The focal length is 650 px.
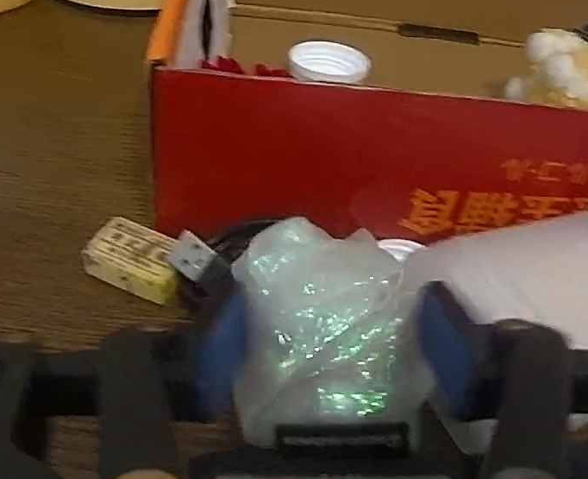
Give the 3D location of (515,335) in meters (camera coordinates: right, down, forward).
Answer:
(0.037, 0.017, 0.103)

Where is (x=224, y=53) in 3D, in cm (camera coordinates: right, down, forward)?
(-3.9, -10.1, 34.1)

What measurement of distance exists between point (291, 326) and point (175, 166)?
0.260ft

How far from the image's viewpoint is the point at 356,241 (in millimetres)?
169

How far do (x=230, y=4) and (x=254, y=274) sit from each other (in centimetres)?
28.4

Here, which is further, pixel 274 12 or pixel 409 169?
pixel 274 12

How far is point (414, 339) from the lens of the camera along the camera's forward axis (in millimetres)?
143

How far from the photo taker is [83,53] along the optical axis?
1.113 ft

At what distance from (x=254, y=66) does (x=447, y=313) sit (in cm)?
25.6

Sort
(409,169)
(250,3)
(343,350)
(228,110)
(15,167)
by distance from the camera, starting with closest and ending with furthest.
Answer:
(343,350) < (228,110) < (409,169) < (15,167) < (250,3)

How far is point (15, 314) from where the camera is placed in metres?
0.198

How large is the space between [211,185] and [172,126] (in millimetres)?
26

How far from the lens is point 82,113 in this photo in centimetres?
29.3

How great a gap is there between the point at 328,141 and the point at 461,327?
3.90 inches

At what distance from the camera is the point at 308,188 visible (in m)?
0.213

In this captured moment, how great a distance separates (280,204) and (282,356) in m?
0.081

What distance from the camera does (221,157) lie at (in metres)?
0.202

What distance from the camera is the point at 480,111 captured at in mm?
196

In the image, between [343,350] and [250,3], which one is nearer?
[343,350]

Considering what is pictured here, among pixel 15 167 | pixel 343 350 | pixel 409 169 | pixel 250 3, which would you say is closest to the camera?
pixel 343 350

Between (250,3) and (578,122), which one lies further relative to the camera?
(250,3)

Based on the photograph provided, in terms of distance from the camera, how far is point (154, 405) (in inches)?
3.27

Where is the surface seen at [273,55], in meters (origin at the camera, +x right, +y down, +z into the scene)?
(-0.012, -0.106, 0.362)
